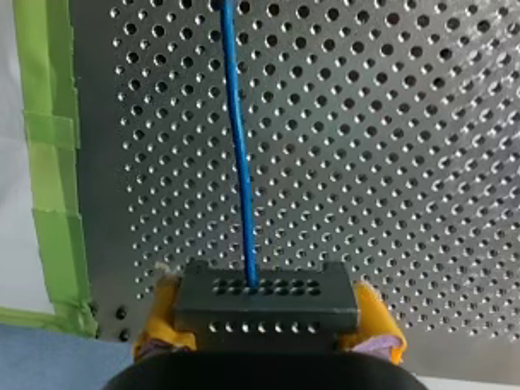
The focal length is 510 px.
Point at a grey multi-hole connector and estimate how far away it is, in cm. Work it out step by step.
Position in the image: (286, 315)
Edge pixels: (175, 304), (356, 307)
Size in the image = sqrt((356 - 175)^2 + (307 - 304)^2) = 181 px
Physical size: about 4.4 cm
Depth = focal length * physical size / size in the image = 510 * 4.4 / 181 = 12.4 cm
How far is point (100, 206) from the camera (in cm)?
44.9
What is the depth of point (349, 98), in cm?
38.0
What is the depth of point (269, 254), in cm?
46.0
